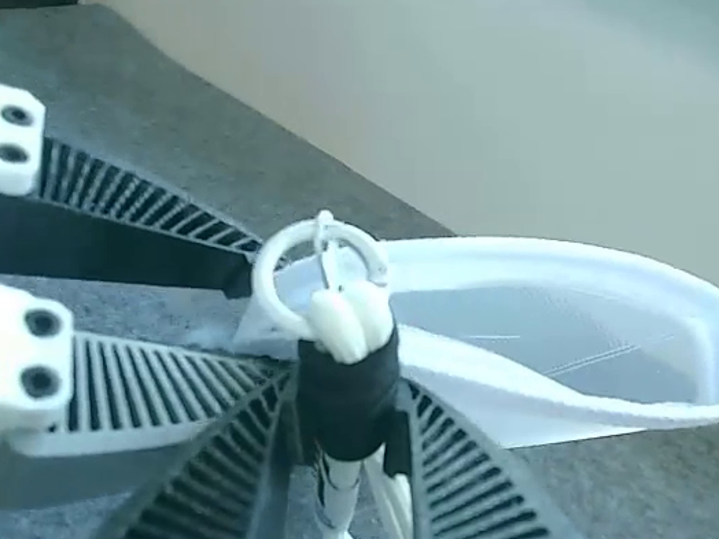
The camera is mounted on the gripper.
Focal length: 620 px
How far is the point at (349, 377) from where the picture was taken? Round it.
11 cm.
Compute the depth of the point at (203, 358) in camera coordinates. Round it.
13 cm.
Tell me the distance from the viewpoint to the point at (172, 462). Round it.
10 cm.
